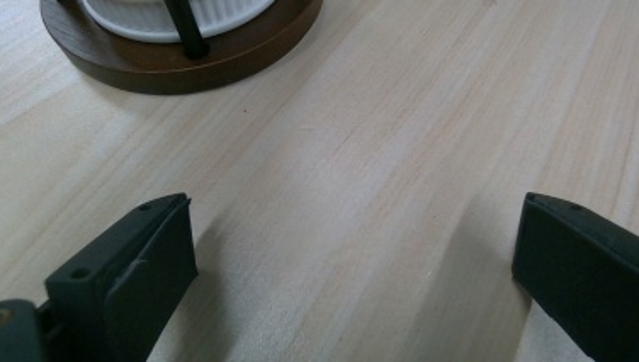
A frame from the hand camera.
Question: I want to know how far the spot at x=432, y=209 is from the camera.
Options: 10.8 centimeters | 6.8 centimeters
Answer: 10.8 centimeters

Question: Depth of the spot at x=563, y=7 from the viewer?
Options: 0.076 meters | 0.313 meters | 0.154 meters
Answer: 0.154 meters

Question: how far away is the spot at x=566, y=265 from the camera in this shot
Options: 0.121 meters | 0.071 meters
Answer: 0.071 meters

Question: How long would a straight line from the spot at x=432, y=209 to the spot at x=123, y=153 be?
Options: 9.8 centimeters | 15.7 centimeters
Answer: 9.8 centimeters

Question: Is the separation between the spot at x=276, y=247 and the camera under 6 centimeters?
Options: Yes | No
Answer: No

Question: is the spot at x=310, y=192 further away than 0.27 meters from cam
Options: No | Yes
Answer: No

